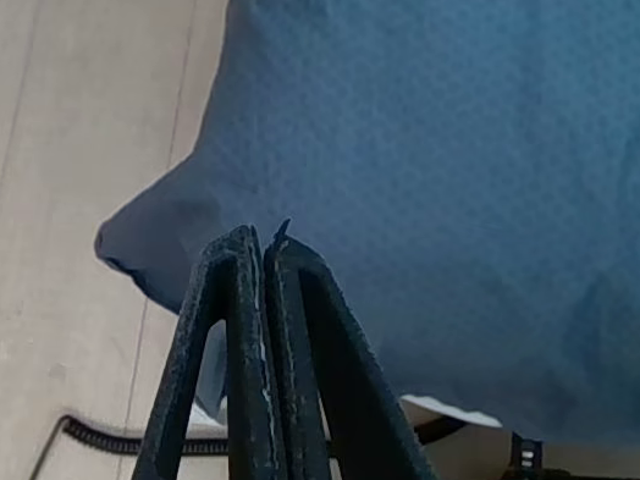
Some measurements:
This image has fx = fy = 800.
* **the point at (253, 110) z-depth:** 40 centimetres
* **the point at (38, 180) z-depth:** 101 centimetres
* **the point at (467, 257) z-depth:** 40 centimetres
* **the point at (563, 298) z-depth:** 42 centimetres
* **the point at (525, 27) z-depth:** 39 centimetres
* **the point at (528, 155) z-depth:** 38 centimetres
